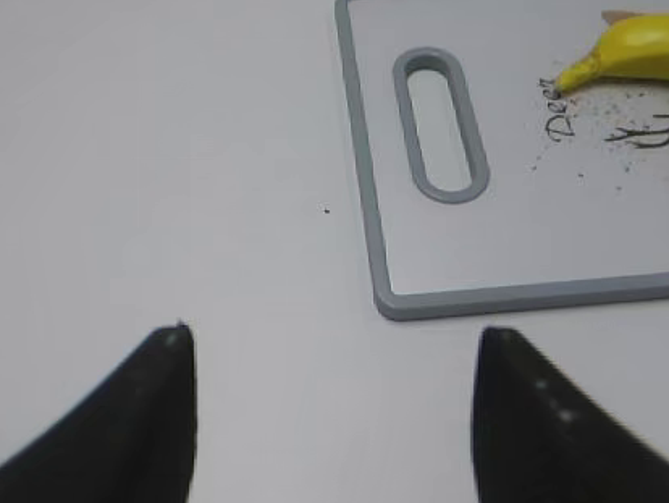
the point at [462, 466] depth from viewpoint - 33.9cm
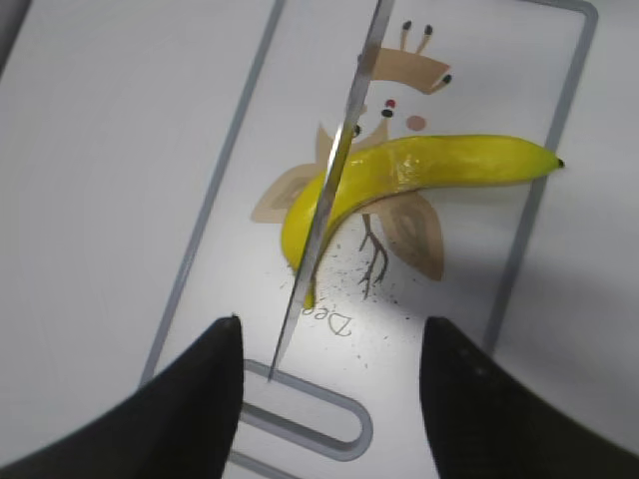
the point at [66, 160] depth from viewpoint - 38.6cm
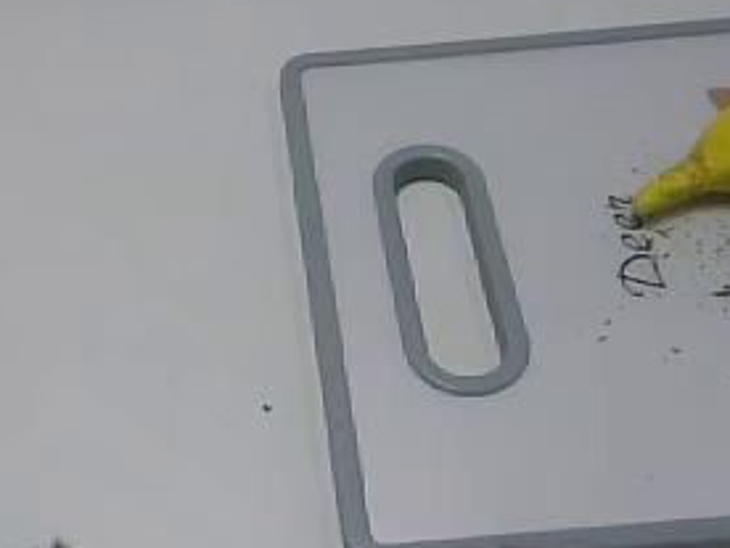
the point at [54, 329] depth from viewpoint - 42.5cm
